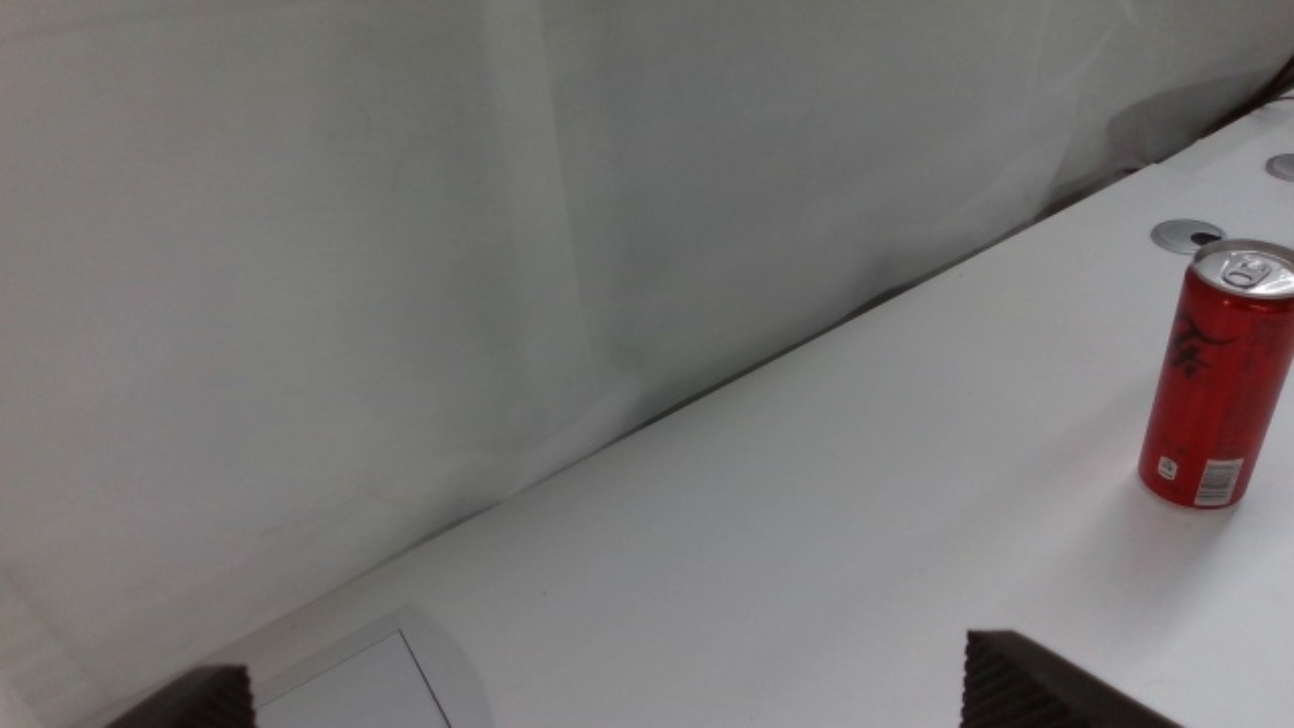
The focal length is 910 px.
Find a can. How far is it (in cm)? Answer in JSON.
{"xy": [1220, 375], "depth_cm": 42.9}
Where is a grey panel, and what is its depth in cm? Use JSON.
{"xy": [364, 686], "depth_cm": 48.7}
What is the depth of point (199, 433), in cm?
42.0
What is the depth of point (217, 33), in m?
0.347
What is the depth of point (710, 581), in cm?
50.3
